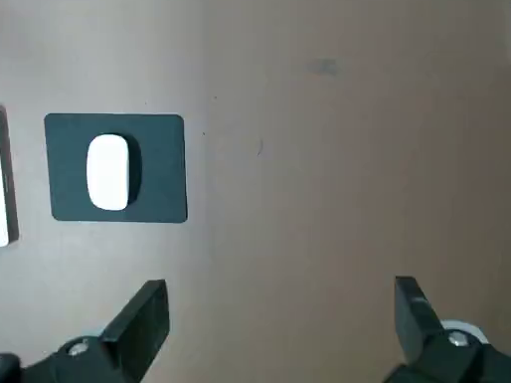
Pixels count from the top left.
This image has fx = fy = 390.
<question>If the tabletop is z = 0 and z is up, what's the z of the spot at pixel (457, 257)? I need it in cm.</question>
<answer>0.0 cm</answer>
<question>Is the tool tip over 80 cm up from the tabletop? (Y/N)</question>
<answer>N</answer>
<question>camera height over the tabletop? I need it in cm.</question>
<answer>55.8 cm</answer>
